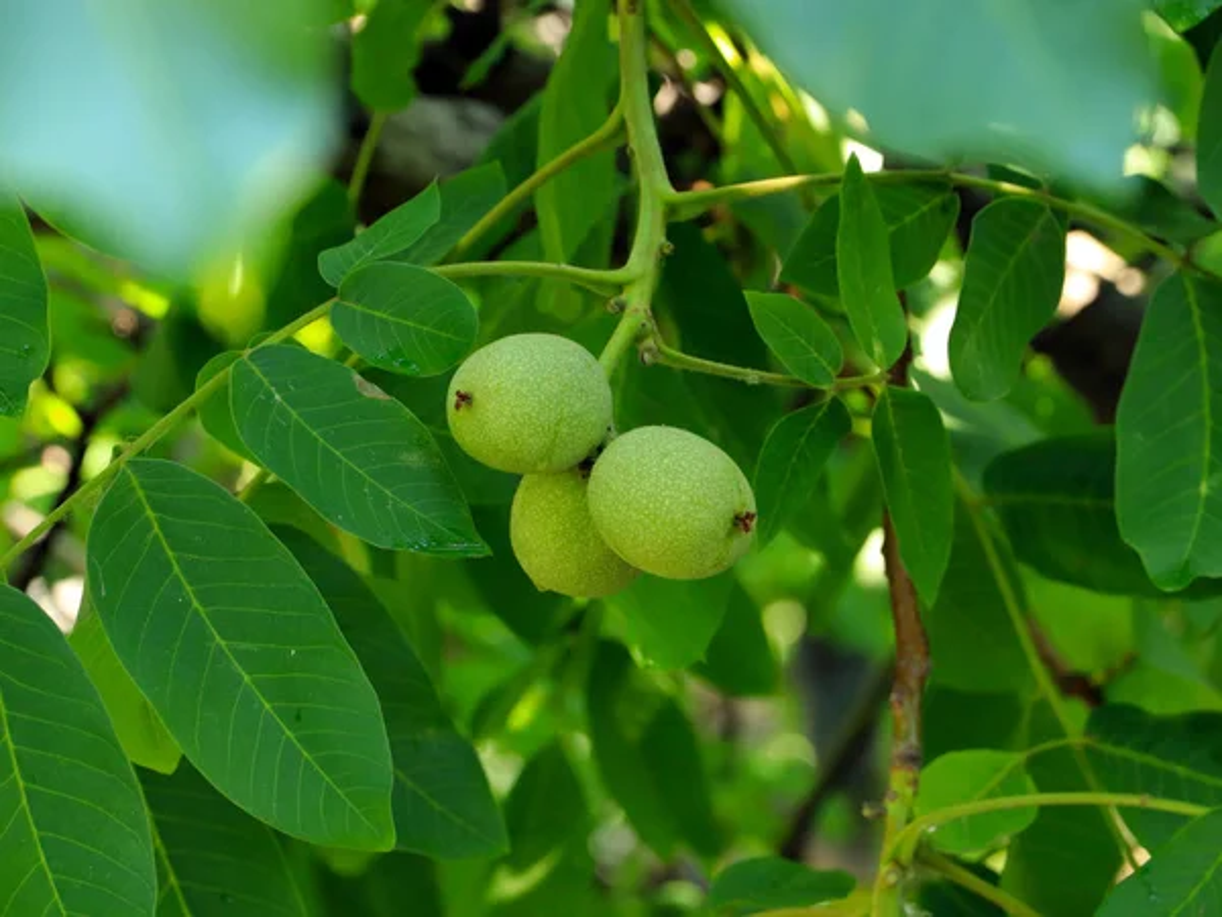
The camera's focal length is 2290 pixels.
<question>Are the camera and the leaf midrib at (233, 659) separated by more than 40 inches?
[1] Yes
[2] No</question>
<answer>[2]</answer>
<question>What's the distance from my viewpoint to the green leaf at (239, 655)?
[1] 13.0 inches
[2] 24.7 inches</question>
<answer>[2]</answer>
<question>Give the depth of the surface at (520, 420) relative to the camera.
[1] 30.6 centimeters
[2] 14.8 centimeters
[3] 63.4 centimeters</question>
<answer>[3]</answer>
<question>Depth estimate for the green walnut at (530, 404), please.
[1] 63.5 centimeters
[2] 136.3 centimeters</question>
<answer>[1]</answer>
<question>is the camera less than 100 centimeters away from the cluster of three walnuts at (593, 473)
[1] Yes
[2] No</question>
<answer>[1]</answer>
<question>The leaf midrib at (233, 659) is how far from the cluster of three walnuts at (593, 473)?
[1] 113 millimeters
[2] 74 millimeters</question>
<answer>[1]</answer>
